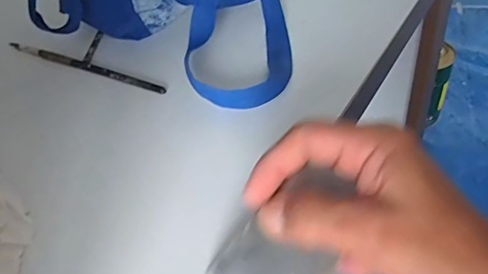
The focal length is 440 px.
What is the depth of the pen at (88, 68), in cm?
42.1
